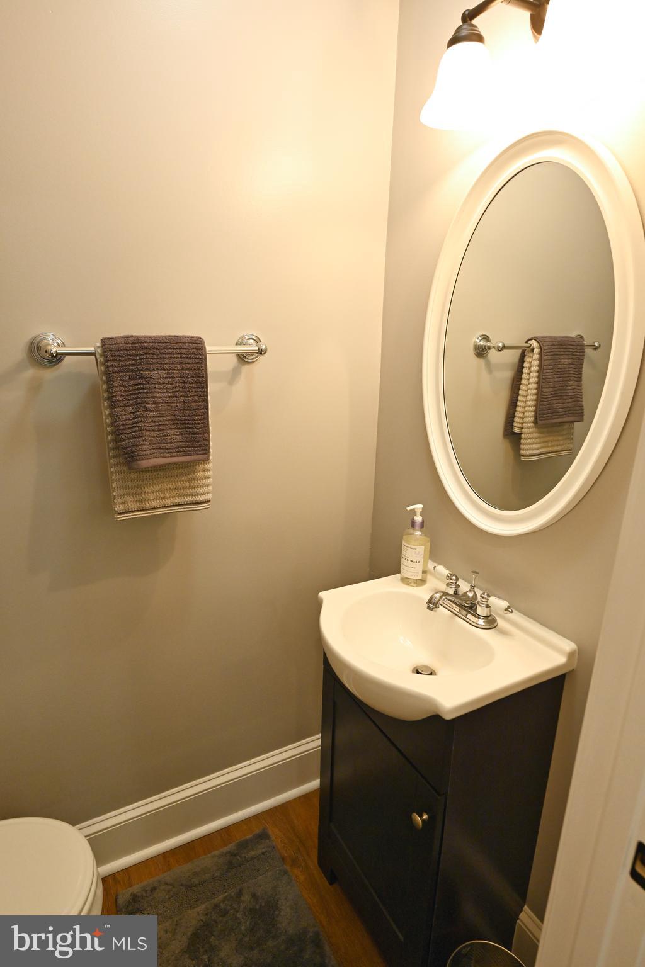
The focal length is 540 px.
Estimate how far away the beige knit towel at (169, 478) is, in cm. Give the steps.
Opposite edges: (100, 346), (118, 521)
Physical size ~ 40.3 cm
Apparent size = sqrt((118 - 100)**2 + (521 - 346)**2) = 176 px
Depth = focal length * physical size / apparent size = 540 * 40.3 / 176 = 123.6 cm
